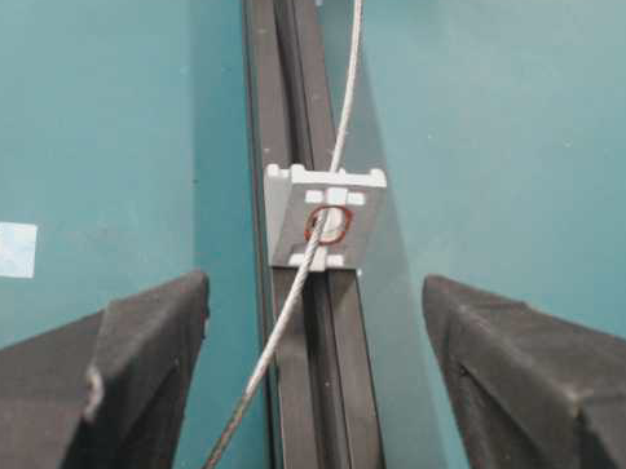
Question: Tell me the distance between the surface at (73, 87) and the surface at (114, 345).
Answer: Roughly 17.2 centimeters.

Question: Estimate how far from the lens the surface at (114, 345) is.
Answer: Roughly 10.1 centimeters.

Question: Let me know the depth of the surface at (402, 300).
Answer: Roughly 22.8 centimeters.

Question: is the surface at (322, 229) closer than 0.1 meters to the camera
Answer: No.

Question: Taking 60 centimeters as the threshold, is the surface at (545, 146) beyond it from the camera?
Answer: No.

